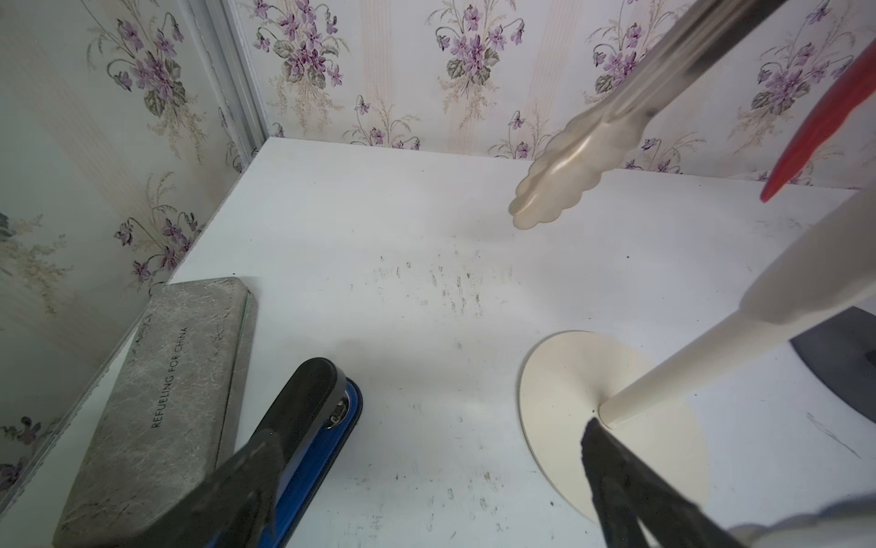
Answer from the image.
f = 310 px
Which is closer to the gripper's fingertips, the grey case seen at <161, 394> or the black-and-blue stapler seen at <313, 408>? That would be the black-and-blue stapler.
